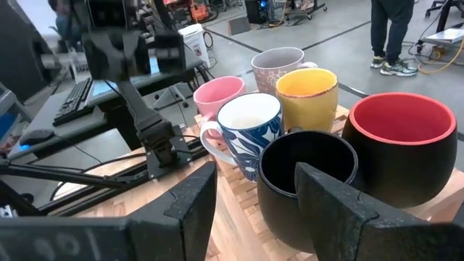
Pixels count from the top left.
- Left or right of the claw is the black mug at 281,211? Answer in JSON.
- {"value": "right"}
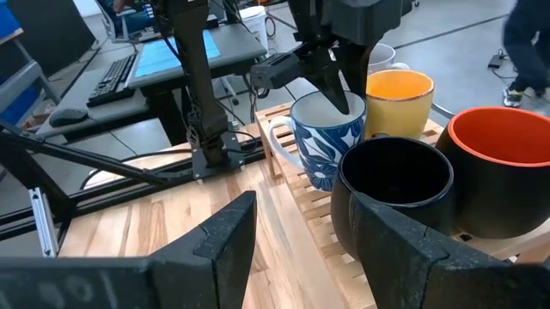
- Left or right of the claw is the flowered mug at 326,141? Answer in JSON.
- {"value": "right"}
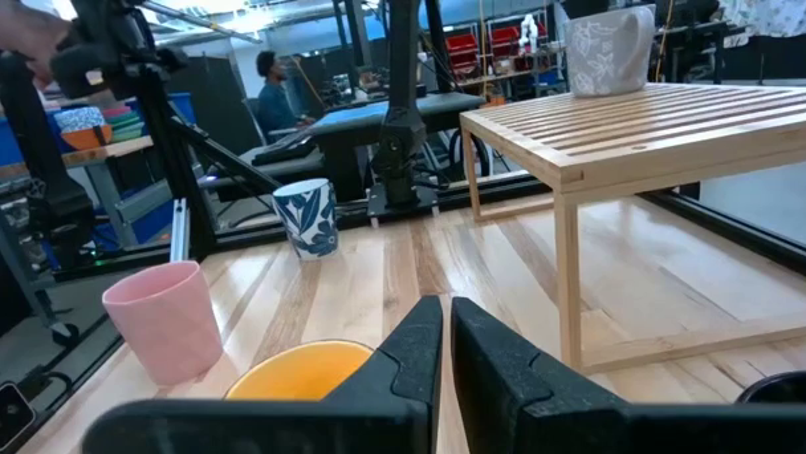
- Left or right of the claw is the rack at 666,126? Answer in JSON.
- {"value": "right"}
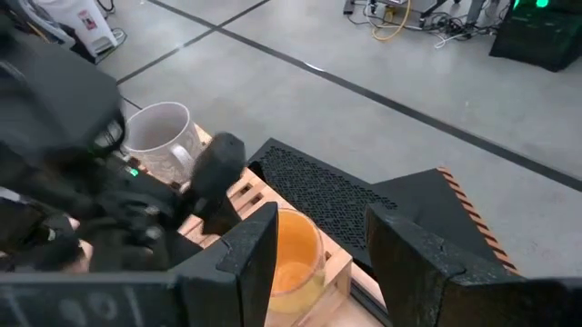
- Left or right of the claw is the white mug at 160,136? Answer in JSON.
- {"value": "left"}
